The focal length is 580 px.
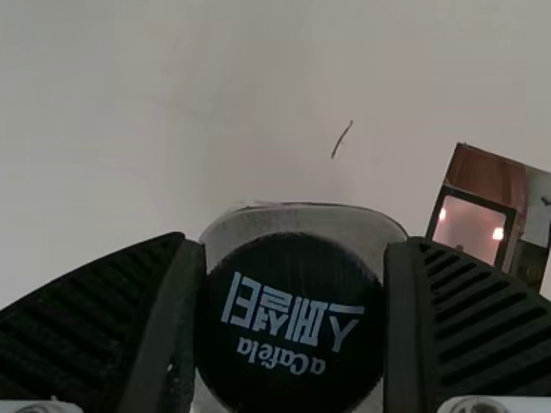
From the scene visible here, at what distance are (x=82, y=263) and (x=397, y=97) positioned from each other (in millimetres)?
176

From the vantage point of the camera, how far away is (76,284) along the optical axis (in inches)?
4.21

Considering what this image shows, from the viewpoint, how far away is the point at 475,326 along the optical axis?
0.091 m

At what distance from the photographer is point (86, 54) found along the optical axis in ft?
1.019

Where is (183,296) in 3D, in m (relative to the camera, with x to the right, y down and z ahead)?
(-0.016, 0.016, 0.105)

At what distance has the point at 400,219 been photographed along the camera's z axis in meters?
0.280

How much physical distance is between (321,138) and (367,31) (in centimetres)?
6.4

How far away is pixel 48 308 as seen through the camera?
0.099m

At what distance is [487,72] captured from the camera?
290mm

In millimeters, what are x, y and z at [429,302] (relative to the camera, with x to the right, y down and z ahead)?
(27, 17, 99)

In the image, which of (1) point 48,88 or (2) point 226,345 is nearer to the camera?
(2) point 226,345

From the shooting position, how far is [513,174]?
0.915 ft

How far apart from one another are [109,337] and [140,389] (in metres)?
0.014

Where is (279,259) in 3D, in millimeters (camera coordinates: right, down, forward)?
(1, 10, 115)

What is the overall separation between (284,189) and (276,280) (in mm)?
175

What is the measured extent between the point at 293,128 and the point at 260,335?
0.632ft

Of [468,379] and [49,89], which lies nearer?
[468,379]

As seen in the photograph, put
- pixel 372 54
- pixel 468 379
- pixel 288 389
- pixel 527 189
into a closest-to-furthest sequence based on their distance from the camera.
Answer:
pixel 468 379 < pixel 288 389 < pixel 527 189 < pixel 372 54

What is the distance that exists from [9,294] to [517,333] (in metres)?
0.261

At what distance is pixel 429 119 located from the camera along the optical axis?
0.946 ft

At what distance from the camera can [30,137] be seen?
30.4cm

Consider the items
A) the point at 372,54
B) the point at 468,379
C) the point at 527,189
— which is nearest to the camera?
the point at 468,379

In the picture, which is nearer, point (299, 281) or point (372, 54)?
point (299, 281)
